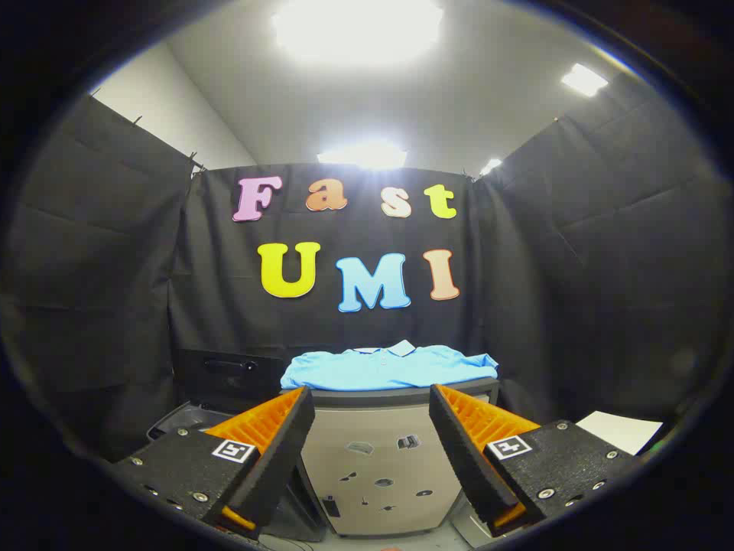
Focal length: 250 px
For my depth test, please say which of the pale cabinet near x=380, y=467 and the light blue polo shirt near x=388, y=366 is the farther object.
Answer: The light blue polo shirt, it's more distant.
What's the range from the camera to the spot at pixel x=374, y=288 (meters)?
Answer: Looks like 1.232 meters.
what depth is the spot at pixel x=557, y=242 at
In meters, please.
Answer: Looks like 0.779 meters.
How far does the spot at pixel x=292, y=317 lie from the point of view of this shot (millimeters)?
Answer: Close to 1157 millimeters.
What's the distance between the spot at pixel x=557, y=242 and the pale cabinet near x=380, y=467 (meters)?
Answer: 1.032 meters
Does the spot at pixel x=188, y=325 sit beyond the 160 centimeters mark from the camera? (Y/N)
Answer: N.
